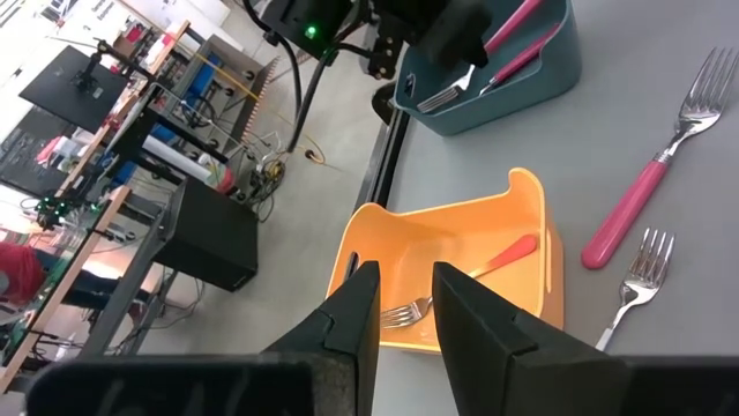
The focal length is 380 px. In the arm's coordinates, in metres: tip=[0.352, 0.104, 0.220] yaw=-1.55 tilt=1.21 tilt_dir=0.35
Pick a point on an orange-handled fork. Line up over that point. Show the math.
Orange-handled fork: pixel (512, 252)
Spot straight below the gripper: below the image
Gap right in the image ≈ -0.027 m
Gap up in the image ≈ 0.142 m
Image right, in the arm's axes = (cos(yaw), sin(yaw)) = (cos(-1.55), sin(-1.55)) = (0.021, -1.000)
Image up, in the arm's axes = (-sin(yaw), cos(yaw)) = (1.000, 0.021)
Move = gap right × image right + gap up × image up = -0.027 × (0.021, -1.000) + 0.142 × (1.000, 0.021) = (0.141, 0.030) m
New position = tip + move = (0.352, 0.104) + (0.141, 0.030) = (0.493, 0.134) m
Length of the move = √(0.141² + 0.030²) = 0.144 m
Lined up already (within 0.02 m)? 0.144 ≥ 0.02, so no
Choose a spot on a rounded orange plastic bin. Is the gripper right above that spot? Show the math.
Rounded orange plastic bin: pixel (525, 208)
Spot straight below the gripper: below the image
Gap right in the image ≈ 0.002 m
Gap up in the image ≈ 0.157 m
Image right, in the arm's axes = (cos(yaw), sin(yaw)) = (cos(-1.55), sin(-1.55)) = (0.021, -1.000)
Image up, in the arm's axes = (-sin(yaw), cos(yaw)) = (1.000, 0.021)
Move = gap right × image right + gap up × image up = 0.002 × (0.021, -1.000) + 0.157 × (1.000, 0.021) = (0.157, 0.001) m
New position = tip + move = (0.352, 0.104) + (0.157, 0.001) = (0.509, 0.105) m
Length of the move = √(0.157² + 0.001²) = 0.157 m
Lined up (within 0.02 m)? 0.157 ≥ 0.02, so no
